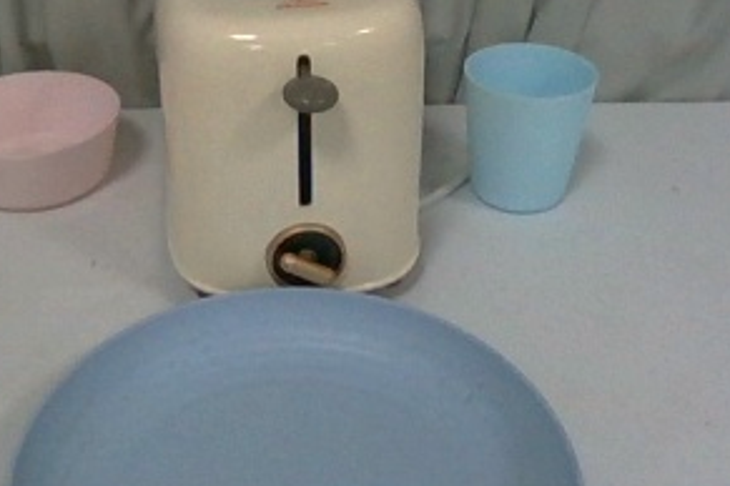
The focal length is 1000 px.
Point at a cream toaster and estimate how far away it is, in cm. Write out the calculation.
Location: (289, 83)
Opposite edges: (161, 96), (422, 96)
Apparent size = 422 - 161 = 261 px
Real size ~ 12.7 cm
Depth = focal length * real size / apparent size = 1000 * 12.7 / 261 = 48.7 cm
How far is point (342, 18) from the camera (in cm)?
46.1
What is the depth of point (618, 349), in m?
0.498
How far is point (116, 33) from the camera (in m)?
0.687
